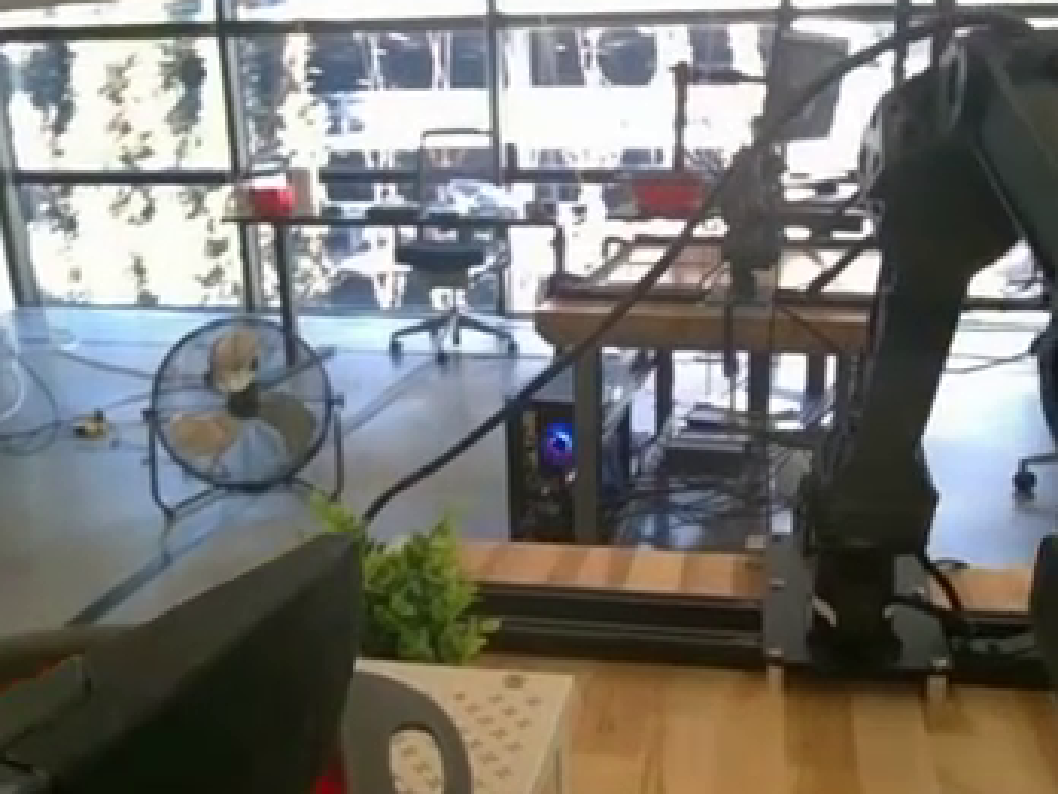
the fan @ (x=244, y=400) physical width ... 0.6 m.
the fan @ (x=244, y=400) z distance from camera ... 3.1 m.
